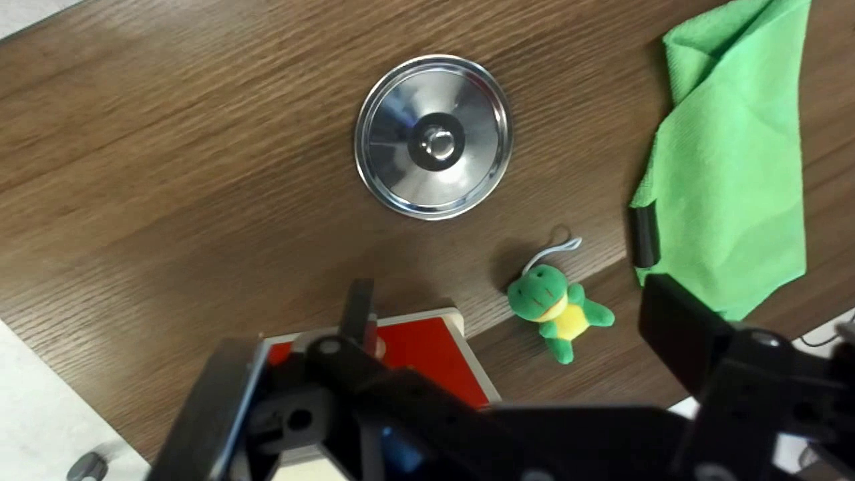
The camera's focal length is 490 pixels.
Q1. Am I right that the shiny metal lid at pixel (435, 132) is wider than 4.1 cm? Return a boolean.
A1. true

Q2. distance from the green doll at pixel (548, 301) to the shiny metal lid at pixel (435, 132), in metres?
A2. 0.127 m

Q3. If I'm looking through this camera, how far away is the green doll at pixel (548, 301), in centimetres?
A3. 31.1 cm

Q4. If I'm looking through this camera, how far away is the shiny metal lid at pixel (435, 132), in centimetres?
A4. 28.4 cm

